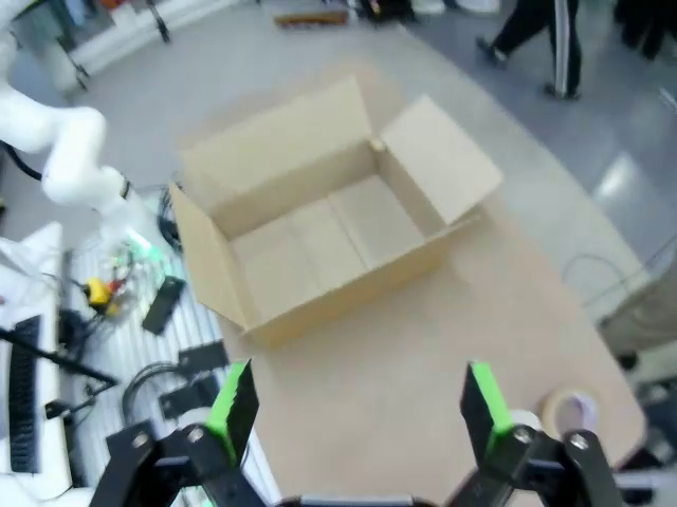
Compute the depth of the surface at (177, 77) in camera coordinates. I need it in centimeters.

266.8 centimeters

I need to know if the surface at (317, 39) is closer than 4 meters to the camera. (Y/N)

Y

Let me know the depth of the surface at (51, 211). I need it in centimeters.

220.7 centimeters

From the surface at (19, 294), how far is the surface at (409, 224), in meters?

1.140 meters

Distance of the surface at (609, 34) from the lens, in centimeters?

249.9 centimeters

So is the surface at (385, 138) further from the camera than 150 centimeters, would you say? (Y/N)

N

